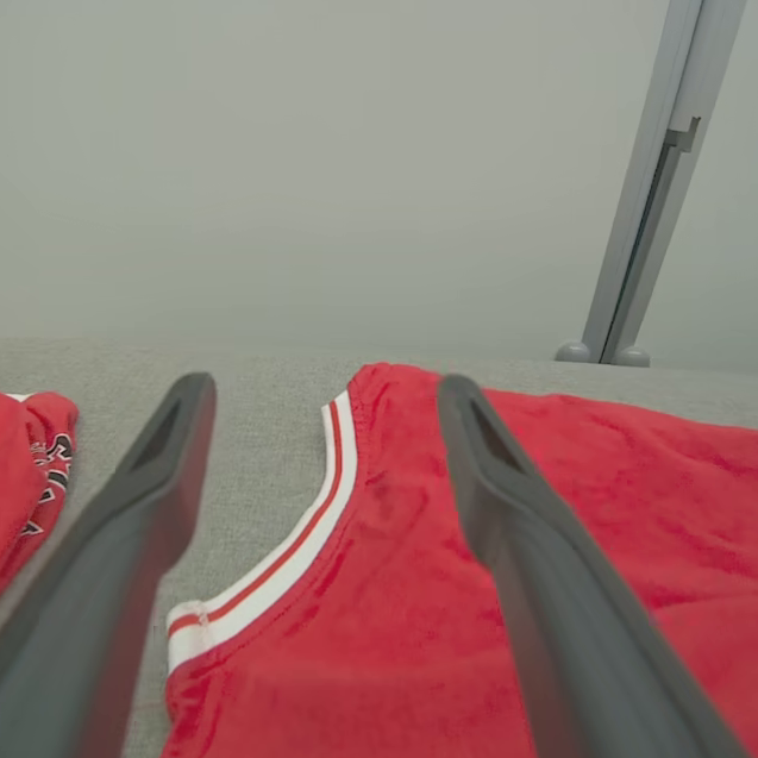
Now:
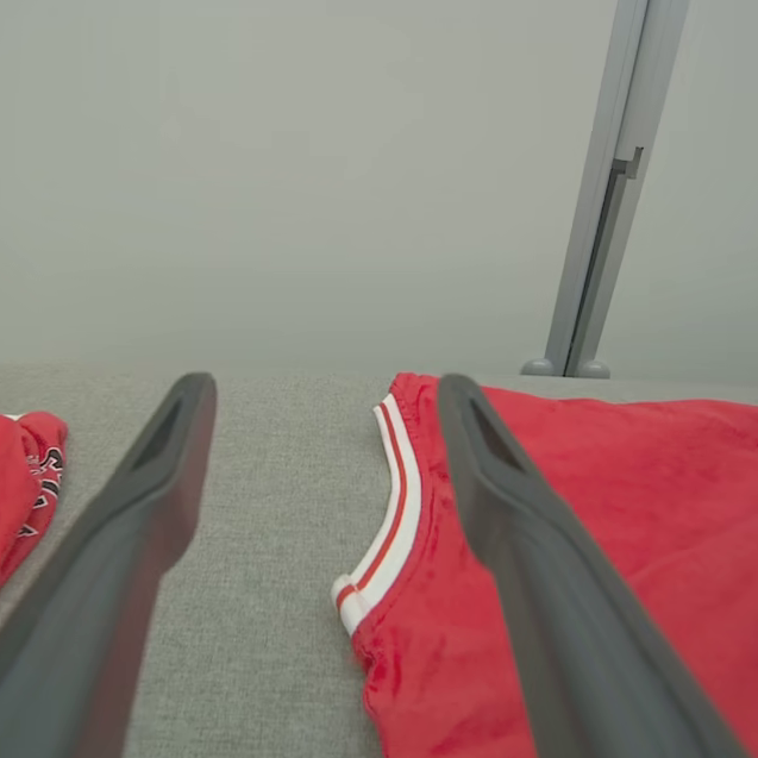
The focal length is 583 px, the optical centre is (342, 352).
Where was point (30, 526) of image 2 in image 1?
[34, 523]
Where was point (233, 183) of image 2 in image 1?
[257, 150]
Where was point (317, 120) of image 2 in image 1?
[347, 82]
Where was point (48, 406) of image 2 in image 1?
[58, 385]
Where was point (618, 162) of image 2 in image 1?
[671, 133]
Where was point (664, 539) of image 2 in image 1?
[753, 559]
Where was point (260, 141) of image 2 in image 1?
[286, 104]
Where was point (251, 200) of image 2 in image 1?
[275, 168]
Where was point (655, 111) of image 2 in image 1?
[715, 78]
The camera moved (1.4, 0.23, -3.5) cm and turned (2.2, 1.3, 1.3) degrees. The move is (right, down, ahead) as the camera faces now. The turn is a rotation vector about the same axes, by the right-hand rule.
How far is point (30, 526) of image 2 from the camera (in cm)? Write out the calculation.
In image 1: (34, 523)
Lens distortion: small
Corrected for the turn = (34, 523) rotated by (-2.2, -1.3, -1.3) degrees = (17, 557)
Disparity in y = 557 - 526 = 31 px
Pixels from centre = 557 - 352 = 205 px
Depth = (focal length × move down - pixels from centre × move ahead) / disparity = (583 × 0.23 - 205 × (-3.5)) / 31 = (134.09 - (-717.5)) / 31 = 851.59 / 31 = 27.5 cm
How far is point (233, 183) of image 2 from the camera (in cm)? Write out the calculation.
In image 1: (257, 150)
Lens distortion: small
Corrected for the turn = (257, 150) rotated by (-2.2, -1.3, -1.3) degrees = (240, 176)
Disparity in x = 240 - 233 = 7 px, too small to triangulate
Depth by eye ≈ 68.0 cm
